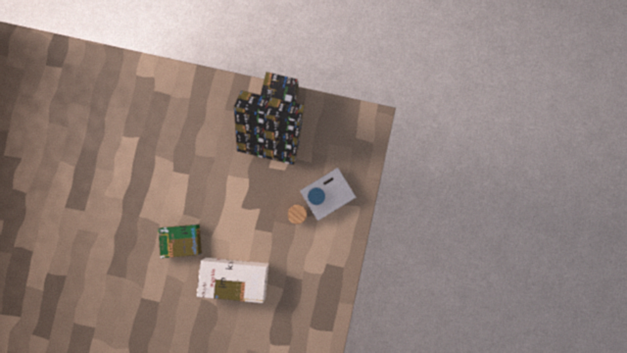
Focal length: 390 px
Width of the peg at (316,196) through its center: 1.3 in
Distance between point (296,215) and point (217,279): 7.4 in
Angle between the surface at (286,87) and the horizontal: 0 degrees
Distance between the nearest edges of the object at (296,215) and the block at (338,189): 0.4 in
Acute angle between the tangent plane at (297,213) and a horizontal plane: 0 degrees
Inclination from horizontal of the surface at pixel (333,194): 0 degrees
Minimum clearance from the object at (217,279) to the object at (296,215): 3.7 in
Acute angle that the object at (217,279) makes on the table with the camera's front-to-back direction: 83 degrees
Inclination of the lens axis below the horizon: 87 degrees
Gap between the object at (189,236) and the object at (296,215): 6.9 in
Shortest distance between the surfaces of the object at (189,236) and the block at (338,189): 8.1 in
